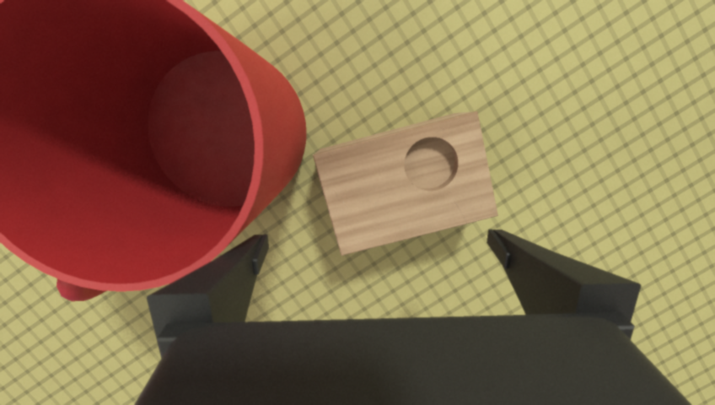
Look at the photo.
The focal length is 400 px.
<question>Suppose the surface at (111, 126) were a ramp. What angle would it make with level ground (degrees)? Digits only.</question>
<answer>89</answer>
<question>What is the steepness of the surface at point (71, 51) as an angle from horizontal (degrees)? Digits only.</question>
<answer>90</answer>
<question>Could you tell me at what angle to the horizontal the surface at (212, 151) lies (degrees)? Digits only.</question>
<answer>0</answer>
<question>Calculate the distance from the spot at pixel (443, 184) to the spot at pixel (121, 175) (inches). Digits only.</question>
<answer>6.2</answer>
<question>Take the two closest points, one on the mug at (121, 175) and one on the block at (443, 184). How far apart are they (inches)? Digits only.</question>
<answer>0.3</answer>
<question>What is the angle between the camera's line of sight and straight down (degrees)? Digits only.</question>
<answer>11</answer>
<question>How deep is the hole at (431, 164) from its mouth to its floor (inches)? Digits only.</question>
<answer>0.3</answer>
